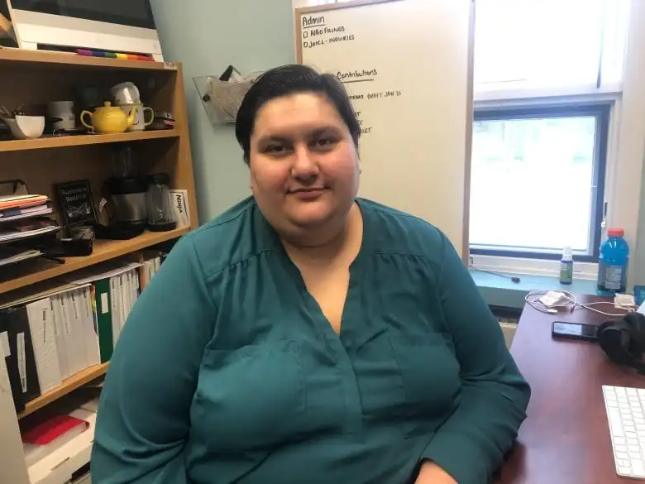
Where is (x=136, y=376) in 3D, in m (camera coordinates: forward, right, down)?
(0.93, -0.33, 0.24)

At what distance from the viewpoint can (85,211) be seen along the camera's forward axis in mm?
2027

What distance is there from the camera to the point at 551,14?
1.86 metres

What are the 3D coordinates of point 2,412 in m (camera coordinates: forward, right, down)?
(1.39, -0.83, 0.44)

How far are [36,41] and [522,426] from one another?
170 centimetres

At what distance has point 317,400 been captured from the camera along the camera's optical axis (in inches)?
36.2

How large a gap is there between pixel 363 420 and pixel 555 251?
4.50 feet

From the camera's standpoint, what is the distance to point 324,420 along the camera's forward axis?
915 millimetres

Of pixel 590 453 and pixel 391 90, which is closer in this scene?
pixel 590 453

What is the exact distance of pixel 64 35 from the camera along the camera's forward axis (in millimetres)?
1709

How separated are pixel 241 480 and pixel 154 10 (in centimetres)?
198

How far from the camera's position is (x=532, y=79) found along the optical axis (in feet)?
6.26

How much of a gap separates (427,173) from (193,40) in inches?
45.1

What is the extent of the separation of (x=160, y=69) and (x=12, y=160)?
61 centimetres

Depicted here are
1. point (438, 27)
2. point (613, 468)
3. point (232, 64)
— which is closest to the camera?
point (613, 468)

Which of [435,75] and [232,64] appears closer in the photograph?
[435,75]

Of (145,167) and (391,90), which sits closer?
(391,90)

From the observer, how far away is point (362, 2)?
1776 millimetres

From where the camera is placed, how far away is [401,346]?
100 cm

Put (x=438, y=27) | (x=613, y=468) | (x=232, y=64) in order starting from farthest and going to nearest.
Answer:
(x=232, y=64) → (x=438, y=27) → (x=613, y=468)

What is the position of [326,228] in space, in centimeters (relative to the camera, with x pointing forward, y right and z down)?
(106, 1, -3)

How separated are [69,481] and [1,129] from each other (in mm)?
1055

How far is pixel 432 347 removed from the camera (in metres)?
1.02
